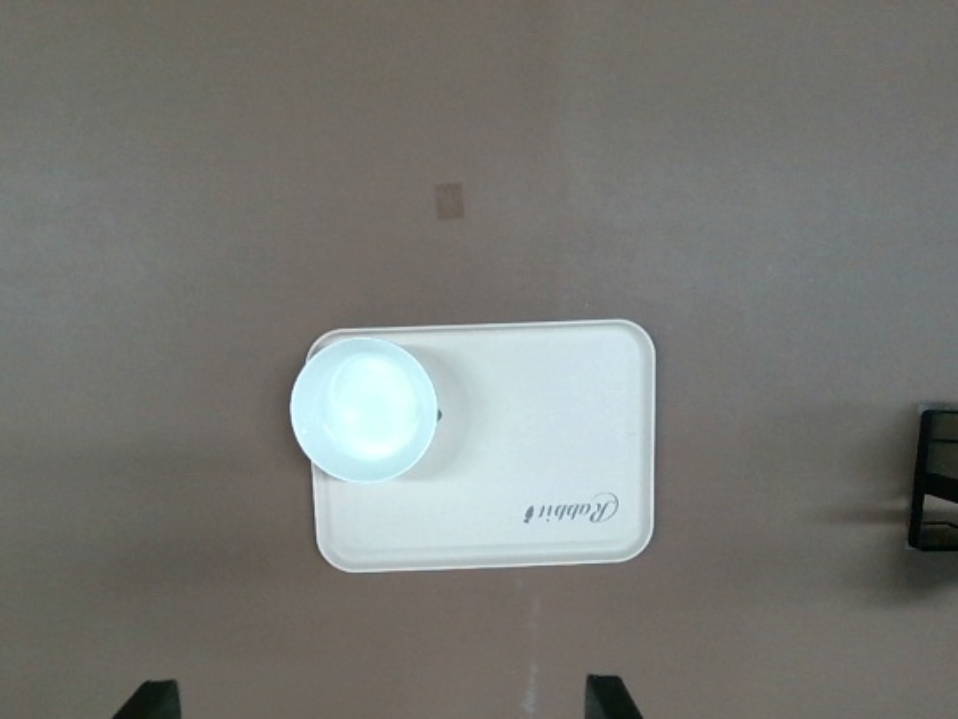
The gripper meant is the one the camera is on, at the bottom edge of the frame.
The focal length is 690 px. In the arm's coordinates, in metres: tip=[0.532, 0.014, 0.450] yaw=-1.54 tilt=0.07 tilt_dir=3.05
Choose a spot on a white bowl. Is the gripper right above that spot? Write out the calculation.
White bowl: pixel (363, 396)
Where the gripper would land: (422, 425)
Offset right in the image: about -0.050 m
Offset up in the image: about 0.024 m
Image right, in the arm's axes = (cos(yaw), sin(yaw)) = (cos(-1.54), sin(-1.54)) = (0.031, -1.000)
Image up, in the arm's axes = (-sin(yaw), cos(yaw)) = (1.000, 0.031)
Move = offset right * image right + offset up * image up = -0.050 * (0.031, -1.000) + 0.024 * (1.000, 0.031) = (0.022, 0.051) m
Goal = tip + move = (0.532, 0.014) + (0.022, 0.051) = (0.554, 0.065) m
Distance to move = sqrt(0.022^2 + 0.051^2) = 0.056 m
Lined up (within 0.02 m)? 0.056 >= 0.02, so no
